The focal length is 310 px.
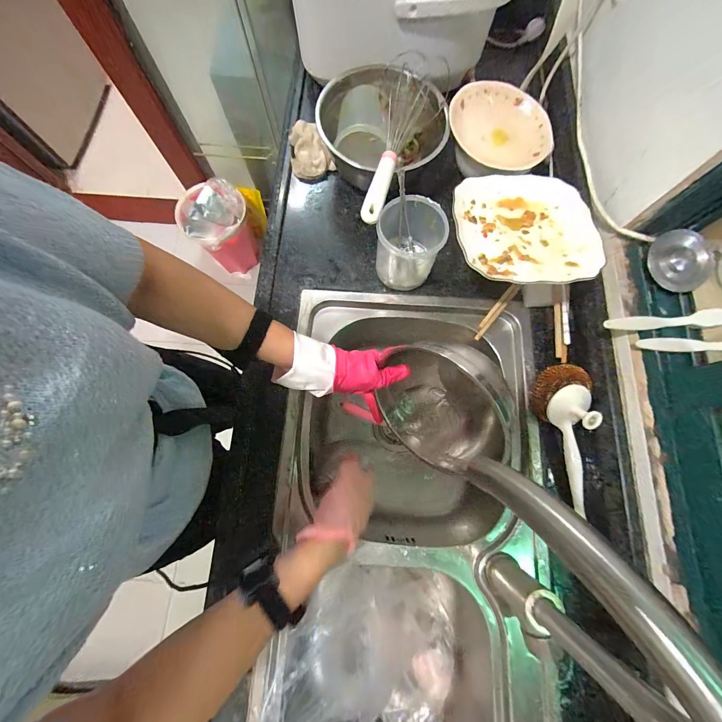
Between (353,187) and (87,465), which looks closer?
(87,465)

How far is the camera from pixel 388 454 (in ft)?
2.067

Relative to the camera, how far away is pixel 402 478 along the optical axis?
1.993ft

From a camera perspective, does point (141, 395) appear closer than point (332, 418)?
Yes

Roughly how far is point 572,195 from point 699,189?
14.1 cm

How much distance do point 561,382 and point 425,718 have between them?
0.544m

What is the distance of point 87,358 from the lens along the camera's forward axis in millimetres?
193

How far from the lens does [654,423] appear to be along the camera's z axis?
15.13 inches

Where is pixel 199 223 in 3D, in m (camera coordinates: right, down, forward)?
(-0.538, -0.460, 1.028)

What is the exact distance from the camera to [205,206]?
1.028 metres

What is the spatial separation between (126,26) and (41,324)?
3.528 ft

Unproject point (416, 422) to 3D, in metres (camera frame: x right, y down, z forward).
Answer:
(0.084, 0.093, 0.467)

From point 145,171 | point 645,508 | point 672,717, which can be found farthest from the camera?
point 145,171

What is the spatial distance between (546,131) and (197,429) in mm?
726

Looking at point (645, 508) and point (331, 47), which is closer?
point (645, 508)

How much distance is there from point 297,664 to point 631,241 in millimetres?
750

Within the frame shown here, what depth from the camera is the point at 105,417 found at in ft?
0.662

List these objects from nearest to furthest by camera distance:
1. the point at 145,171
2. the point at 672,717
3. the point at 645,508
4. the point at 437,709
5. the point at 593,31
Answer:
the point at 672,717 < the point at 645,508 < the point at 437,709 < the point at 593,31 < the point at 145,171

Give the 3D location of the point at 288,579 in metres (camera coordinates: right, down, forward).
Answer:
(-0.075, 0.227, 0.320)

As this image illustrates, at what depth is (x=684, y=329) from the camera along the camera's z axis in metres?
0.416

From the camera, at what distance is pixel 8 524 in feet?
0.501

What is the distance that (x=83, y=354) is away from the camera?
0.191 meters

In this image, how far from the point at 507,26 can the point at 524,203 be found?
47.9 cm
